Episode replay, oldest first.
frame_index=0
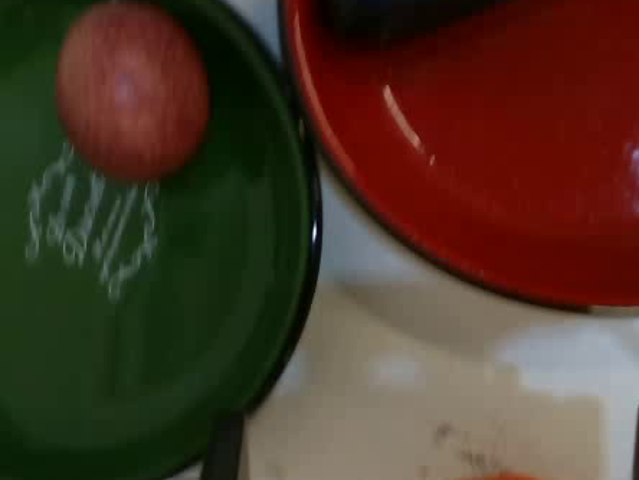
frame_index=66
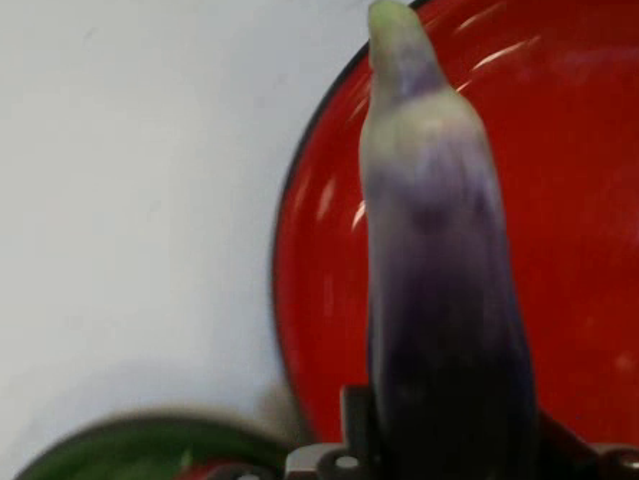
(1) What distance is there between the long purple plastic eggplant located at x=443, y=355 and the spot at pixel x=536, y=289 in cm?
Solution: ~19.8 centimeters
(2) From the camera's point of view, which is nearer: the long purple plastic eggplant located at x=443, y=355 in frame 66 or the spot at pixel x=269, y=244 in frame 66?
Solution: the long purple plastic eggplant located at x=443, y=355 in frame 66
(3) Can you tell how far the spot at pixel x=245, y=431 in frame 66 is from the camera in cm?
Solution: ~34.4 centimeters
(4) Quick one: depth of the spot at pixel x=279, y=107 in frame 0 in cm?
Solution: ~35.0 centimeters
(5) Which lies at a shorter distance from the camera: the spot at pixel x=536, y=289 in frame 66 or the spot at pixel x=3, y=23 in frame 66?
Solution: the spot at pixel x=536, y=289 in frame 66
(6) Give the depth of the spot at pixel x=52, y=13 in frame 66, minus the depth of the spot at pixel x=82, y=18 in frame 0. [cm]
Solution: 5.3 centimeters
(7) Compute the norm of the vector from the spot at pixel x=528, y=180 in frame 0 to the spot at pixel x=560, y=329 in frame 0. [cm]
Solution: ~5.9 centimeters
